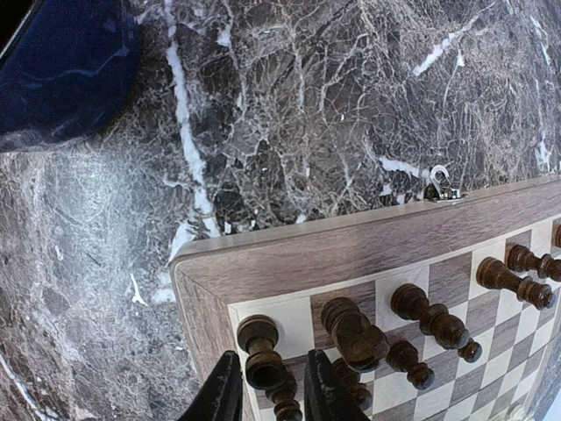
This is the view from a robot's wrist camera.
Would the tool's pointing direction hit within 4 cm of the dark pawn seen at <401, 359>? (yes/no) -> no
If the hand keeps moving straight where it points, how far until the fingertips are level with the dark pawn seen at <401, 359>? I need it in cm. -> 2.0 cm
